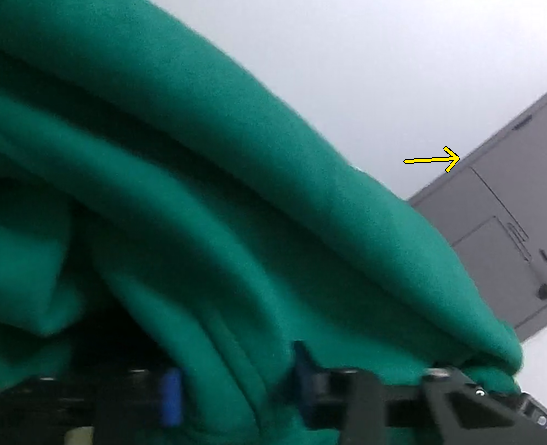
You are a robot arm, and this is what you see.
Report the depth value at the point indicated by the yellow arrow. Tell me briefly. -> About 1.88 m.
